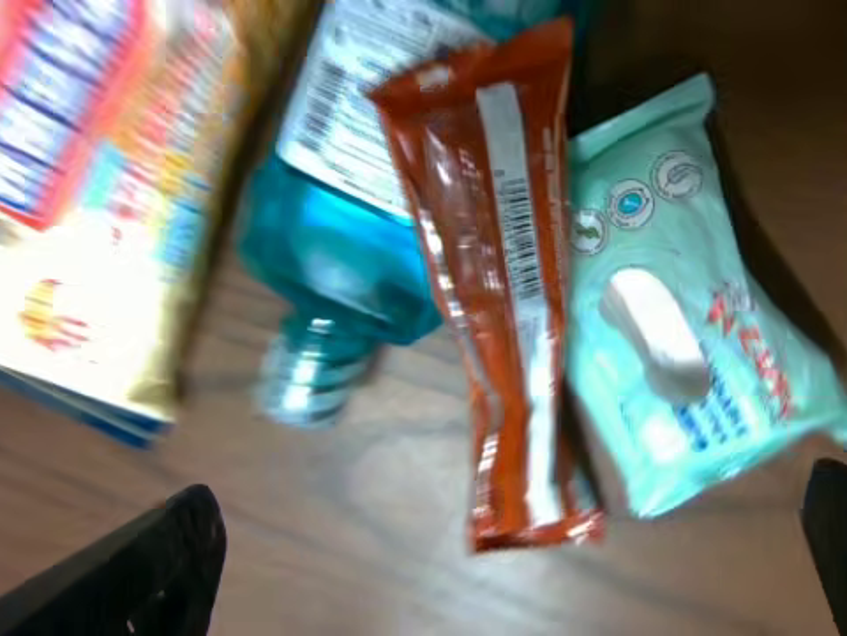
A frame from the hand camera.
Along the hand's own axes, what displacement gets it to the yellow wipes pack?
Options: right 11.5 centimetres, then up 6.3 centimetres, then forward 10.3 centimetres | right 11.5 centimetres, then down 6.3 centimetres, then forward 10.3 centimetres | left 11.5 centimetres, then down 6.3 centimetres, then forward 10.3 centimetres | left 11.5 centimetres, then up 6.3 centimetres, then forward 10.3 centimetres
left 11.5 centimetres, then up 6.3 centimetres, then forward 10.3 centimetres
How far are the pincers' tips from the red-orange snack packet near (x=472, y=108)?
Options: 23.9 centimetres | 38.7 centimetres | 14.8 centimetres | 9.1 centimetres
9.1 centimetres
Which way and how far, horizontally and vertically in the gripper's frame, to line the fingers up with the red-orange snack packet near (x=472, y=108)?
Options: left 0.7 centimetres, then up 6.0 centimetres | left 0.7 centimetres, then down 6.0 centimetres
left 0.7 centimetres, then up 6.0 centimetres
